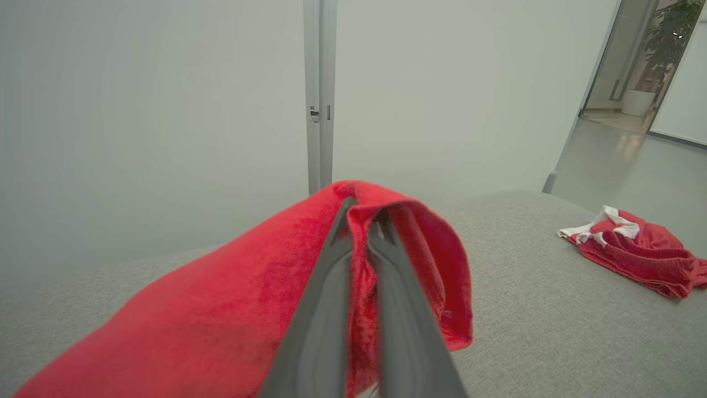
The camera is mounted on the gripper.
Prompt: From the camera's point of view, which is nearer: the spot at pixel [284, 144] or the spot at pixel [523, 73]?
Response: the spot at pixel [284, 144]

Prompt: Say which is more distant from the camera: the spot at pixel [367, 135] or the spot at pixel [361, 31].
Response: the spot at pixel [367, 135]

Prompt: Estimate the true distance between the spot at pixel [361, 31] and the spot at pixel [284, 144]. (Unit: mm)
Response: about 309 mm

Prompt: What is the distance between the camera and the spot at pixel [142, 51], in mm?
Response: about 461 mm

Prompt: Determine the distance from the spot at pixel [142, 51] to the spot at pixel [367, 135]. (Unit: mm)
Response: about 494 mm

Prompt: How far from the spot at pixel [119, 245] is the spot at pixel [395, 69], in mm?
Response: about 764 mm

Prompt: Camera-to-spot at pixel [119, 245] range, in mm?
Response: about 584 mm

